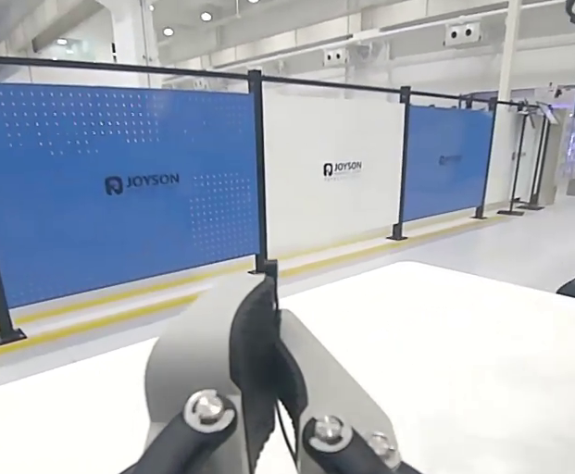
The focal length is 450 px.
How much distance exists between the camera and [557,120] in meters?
4.212

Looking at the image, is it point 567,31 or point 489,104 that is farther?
point 567,31

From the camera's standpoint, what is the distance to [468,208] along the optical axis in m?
4.052

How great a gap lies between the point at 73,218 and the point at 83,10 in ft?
15.803

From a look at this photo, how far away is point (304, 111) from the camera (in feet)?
9.217

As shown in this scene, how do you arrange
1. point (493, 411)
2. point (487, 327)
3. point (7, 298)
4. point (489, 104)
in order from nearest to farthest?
point (493, 411)
point (487, 327)
point (7, 298)
point (489, 104)

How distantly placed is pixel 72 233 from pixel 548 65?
5.031 meters

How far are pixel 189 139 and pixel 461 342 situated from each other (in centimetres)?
202.3

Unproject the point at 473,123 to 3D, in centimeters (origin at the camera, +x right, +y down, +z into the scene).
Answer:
(152.0, -91.9, 386.1)

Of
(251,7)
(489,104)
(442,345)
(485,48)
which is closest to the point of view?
(442,345)

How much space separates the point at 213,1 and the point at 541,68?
3875mm

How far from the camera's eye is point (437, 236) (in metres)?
3.618

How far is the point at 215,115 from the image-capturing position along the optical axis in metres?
2.387

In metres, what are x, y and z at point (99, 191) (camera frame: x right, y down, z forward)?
(-0.858, -0.214, 2.036)

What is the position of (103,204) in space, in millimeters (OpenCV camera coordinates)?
(-852, -157, 2058)

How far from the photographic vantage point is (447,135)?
370.9cm

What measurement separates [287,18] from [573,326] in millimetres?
6166

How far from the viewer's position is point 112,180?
2.069 meters

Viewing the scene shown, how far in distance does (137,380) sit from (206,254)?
6.881 ft

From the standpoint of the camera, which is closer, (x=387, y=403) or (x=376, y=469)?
(x=376, y=469)

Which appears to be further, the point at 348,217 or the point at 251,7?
the point at 251,7

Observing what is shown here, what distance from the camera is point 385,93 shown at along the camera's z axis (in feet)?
11.123

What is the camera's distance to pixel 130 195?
2133mm
